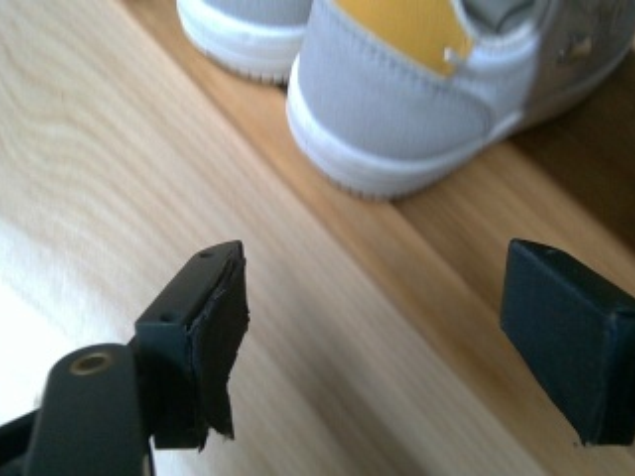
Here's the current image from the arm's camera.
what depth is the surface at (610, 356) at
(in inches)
2.6 inches or so.

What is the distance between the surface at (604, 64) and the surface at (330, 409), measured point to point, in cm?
Straight line: 15.9 centimetres.

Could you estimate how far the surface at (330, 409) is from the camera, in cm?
Its depth is about 12.9 centimetres.

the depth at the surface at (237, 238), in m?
Estimated at 0.146 metres.

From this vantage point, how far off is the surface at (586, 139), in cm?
Close to 17.1 centimetres.

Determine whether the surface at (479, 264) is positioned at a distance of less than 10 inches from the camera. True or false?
true

